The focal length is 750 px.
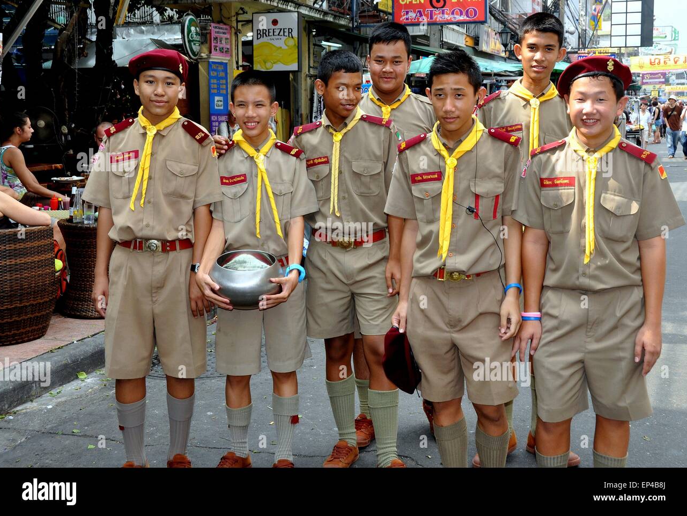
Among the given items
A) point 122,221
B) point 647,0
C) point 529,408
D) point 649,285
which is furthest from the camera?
point 647,0

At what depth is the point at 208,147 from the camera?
12.2ft

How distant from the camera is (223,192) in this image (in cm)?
377

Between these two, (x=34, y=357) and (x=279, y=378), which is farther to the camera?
(x=34, y=357)

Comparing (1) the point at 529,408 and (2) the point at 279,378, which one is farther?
(1) the point at 529,408

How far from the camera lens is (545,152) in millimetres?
3175

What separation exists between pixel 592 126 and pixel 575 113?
0.09 meters

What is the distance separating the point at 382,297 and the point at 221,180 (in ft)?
3.33

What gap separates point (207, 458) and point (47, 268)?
2.68 metres

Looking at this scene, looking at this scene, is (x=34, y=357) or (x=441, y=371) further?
(x=34, y=357)

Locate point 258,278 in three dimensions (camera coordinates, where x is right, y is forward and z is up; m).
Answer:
(-0.38, 3.40, -0.09)

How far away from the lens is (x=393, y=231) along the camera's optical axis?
3682 mm

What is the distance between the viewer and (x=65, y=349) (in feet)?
18.8

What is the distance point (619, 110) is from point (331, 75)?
1.47 metres

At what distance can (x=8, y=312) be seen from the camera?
569cm

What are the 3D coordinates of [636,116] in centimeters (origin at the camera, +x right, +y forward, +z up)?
(1075, 2759, 519)

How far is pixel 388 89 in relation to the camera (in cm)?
428

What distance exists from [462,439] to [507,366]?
42 cm

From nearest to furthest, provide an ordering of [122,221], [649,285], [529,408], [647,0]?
1. [649,285]
2. [122,221]
3. [529,408]
4. [647,0]

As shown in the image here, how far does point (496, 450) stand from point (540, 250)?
92cm

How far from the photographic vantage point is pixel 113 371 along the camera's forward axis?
3620 mm

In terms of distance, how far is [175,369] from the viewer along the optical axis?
3.67 m

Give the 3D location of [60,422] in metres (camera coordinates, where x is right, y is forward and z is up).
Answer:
(-1.77, 4.71, -1.03)
